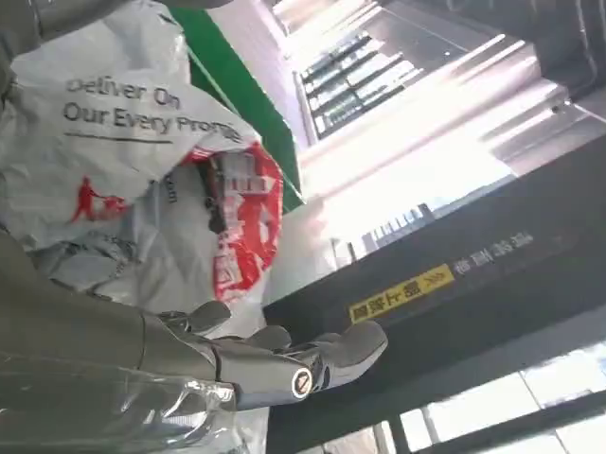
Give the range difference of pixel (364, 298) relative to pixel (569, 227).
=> approximately 5.9 cm
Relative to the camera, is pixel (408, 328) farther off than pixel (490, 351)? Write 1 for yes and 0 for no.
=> 1
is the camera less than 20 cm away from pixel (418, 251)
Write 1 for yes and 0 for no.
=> 0
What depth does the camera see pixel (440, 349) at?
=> approximately 30.2 cm
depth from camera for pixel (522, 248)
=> approximately 32.4 cm
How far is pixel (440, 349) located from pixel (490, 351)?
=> approximately 3.3 cm
